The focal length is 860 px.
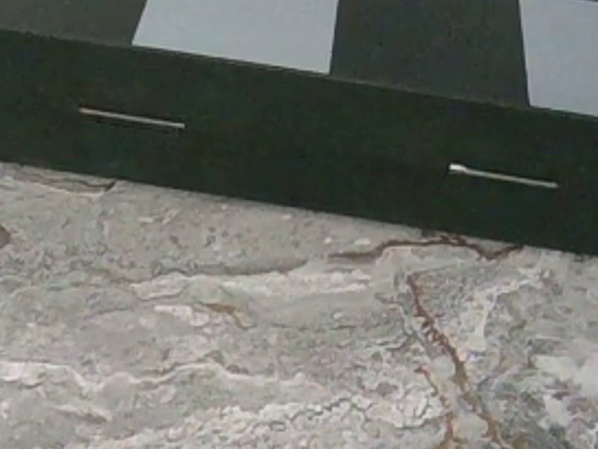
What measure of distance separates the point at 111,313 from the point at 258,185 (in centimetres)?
4.5

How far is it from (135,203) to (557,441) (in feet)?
0.341

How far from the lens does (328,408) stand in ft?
0.555

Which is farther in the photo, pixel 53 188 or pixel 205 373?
pixel 53 188

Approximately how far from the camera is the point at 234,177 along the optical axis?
0.641 ft

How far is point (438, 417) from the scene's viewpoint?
6.74 inches

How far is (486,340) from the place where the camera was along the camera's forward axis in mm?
185

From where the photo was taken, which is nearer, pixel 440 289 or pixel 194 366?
pixel 194 366

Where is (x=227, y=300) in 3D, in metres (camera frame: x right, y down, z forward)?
(-0.015, 0.016, 0.183)

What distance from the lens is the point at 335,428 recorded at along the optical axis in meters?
0.166

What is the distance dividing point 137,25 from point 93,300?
0.058 m

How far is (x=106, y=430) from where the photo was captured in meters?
0.159

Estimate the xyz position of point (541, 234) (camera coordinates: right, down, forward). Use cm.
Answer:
(5.5, 0.3, 20.0)

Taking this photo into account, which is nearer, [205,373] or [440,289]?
[205,373]

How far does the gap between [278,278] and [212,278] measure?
0.57 inches

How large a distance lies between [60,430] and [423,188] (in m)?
0.093

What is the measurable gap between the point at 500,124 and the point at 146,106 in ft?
0.238

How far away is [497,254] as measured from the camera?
0.202 metres

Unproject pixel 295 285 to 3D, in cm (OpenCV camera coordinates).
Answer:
(-0.1, 1.3, 18.8)

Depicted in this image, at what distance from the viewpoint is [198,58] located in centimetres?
17.2

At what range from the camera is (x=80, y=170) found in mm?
199
